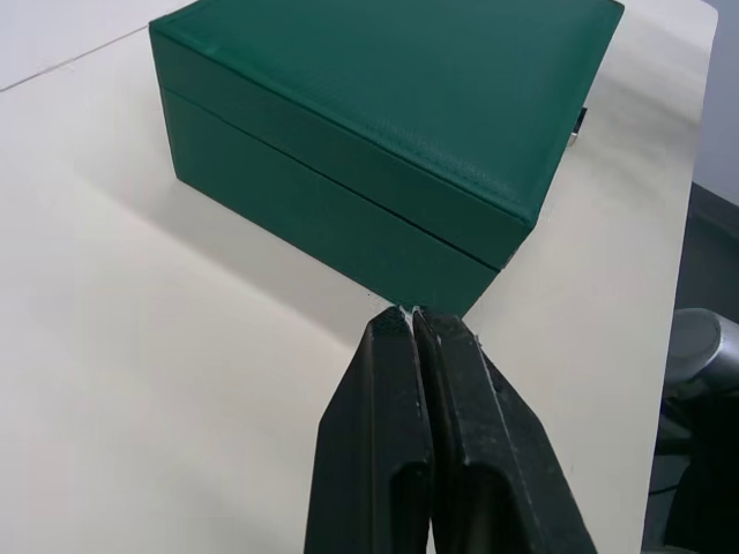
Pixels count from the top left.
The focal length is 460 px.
measured depth of the surface at (598,124) - 36 cm
proximity winner the surface at (507,399) vs the surface at (273,216) - The surface at (507,399)
depth at the surface at (439,511) - 6 cm
nearer the camera, the surface at (280,92) or the surface at (651,125) - The surface at (280,92)
camera depth of the surface at (475,276) - 19 cm
measured distance the surface at (598,124) to the surface at (651,125) - 6 cm
Euclidean the surface at (273,216)–the surface at (475,276) - 10 cm
